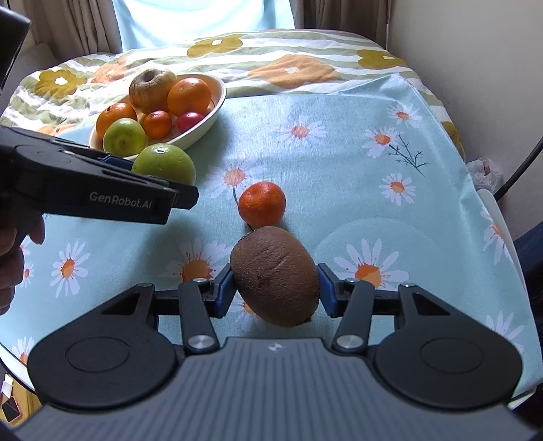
What distance separates the brown kiwi at (x=277, y=275) from the camera in inches?
4.7
Let me know the depth of the loose tangerine at (x=262, y=204). [inches]
7.6
Is the light blue daisy cloth at (x=356, y=142) or is the held apple at (x=165, y=163) the farther one from the camera?
light blue daisy cloth
What is the depth value of the striped flower quilt at (x=288, y=64) in inches?
30.3
how far away is the spot at pixel (x=265, y=278) from the camera in this shot
[inches]
4.7
Which is closest to the camera between the spot at pixel (x=157, y=52) and the spot at pixel (x=287, y=133)?
spot at pixel (x=287, y=133)
The spot at pixel (x=383, y=229) nearer to the lens than the spot at pixel (x=304, y=295)? (yes/no)
No
